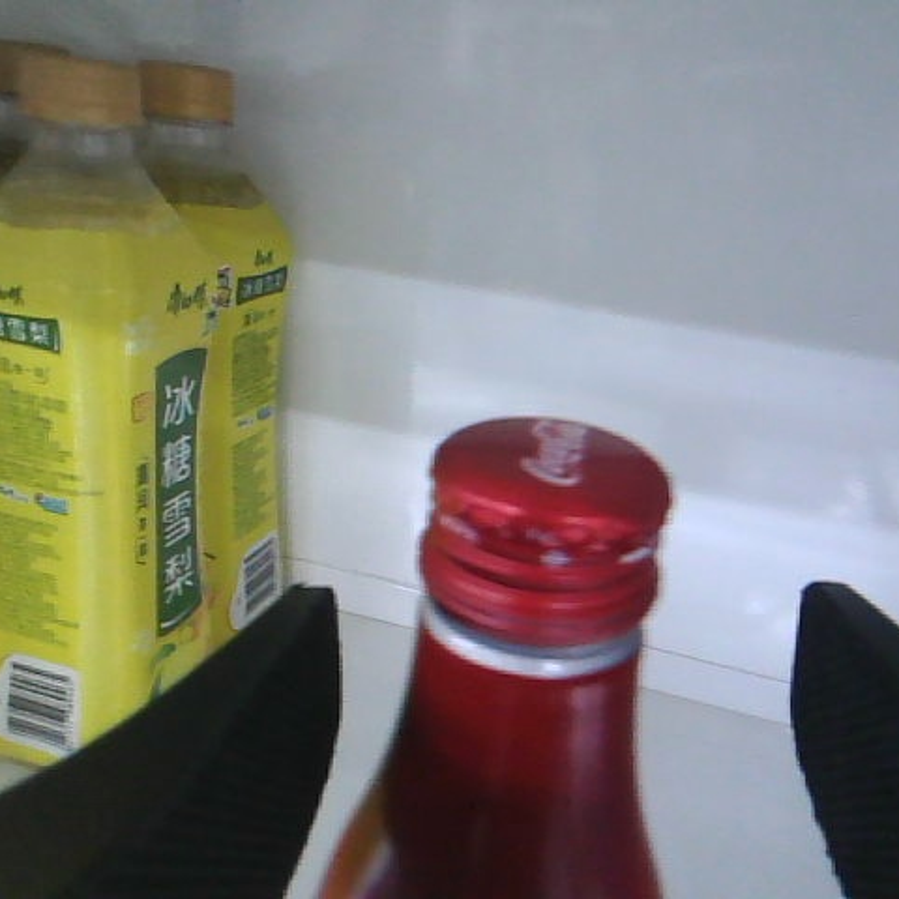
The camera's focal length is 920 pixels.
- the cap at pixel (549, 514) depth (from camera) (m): 0.093
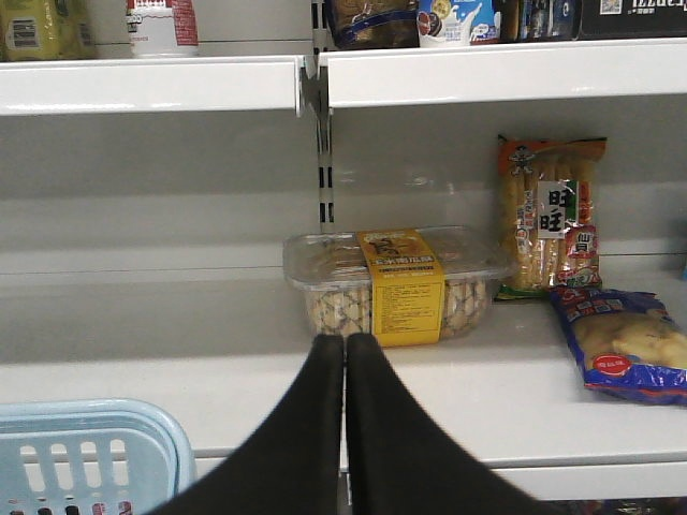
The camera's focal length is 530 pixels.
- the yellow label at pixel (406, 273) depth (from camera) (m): 0.520
